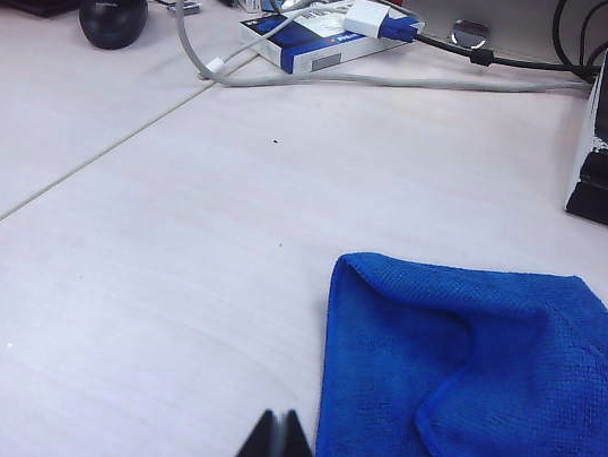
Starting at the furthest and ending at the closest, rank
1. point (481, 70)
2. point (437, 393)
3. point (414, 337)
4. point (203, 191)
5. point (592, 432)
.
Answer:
point (481, 70) > point (203, 191) > point (414, 337) > point (437, 393) > point (592, 432)

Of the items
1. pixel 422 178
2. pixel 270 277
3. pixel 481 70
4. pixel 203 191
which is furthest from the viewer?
pixel 481 70

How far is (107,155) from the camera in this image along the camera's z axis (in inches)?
15.33

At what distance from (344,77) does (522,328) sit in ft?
1.134

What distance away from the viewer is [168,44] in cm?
54.4

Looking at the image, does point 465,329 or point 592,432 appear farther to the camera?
point 465,329

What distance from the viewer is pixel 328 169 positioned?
1.293ft

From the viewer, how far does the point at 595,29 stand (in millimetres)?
515

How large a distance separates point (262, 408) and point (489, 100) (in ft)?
1.266

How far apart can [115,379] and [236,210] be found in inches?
5.36

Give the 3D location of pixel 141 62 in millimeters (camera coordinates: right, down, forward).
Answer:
(-158, -162, 508)

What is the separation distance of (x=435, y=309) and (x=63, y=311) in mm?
194

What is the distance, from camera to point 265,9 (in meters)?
0.633

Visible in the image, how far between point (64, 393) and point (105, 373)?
0.73 inches

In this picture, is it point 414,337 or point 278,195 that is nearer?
point 414,337

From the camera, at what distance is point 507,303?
23.1 cm

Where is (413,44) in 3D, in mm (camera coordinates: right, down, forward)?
(127, -213, 588)

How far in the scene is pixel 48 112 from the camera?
1.411 ft

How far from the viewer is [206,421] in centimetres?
23.9

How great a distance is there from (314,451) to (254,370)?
0.050 meters

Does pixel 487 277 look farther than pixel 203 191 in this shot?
No

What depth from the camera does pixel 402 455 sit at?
8.74 inches

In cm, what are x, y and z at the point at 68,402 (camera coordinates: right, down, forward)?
(-10.8, 7.9, 24.4)
